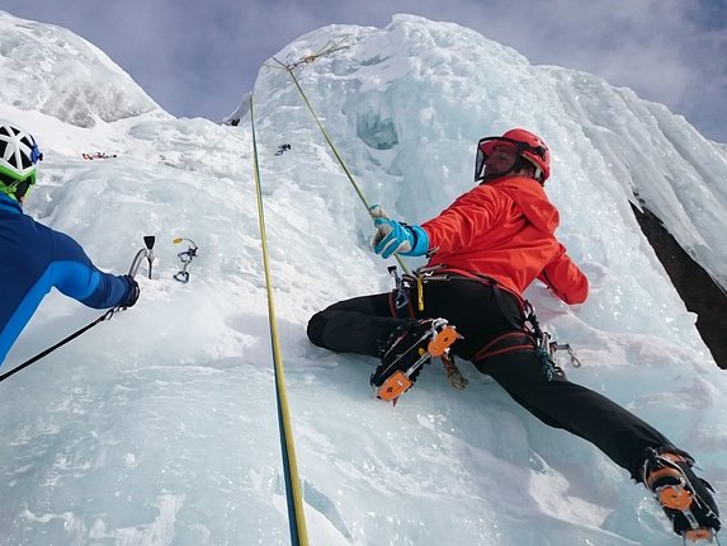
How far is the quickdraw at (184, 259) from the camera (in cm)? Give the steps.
Opposite edges: (184, 237), (185, 283)
Real size ≈ 32.7 cm
Size in the image = √((185 − 184)² + (283 − 237)²) = 46 px
Focal length ≈ 510 px
Distance from the camera = focal length × real size / size in the image = 510 × 32.7 / 46 = 362.5 cm
